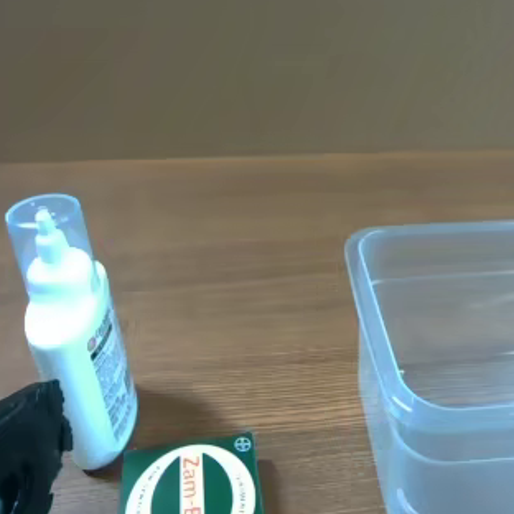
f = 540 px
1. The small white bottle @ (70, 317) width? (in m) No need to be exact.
0.04 m
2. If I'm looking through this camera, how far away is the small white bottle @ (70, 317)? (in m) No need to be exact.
About 0.23 m from the camera.
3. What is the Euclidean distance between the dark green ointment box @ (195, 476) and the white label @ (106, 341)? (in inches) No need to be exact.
Around 3 in.
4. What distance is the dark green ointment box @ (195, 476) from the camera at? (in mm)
Depth: 240 mm.
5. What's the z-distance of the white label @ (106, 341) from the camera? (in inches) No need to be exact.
About 10 in.
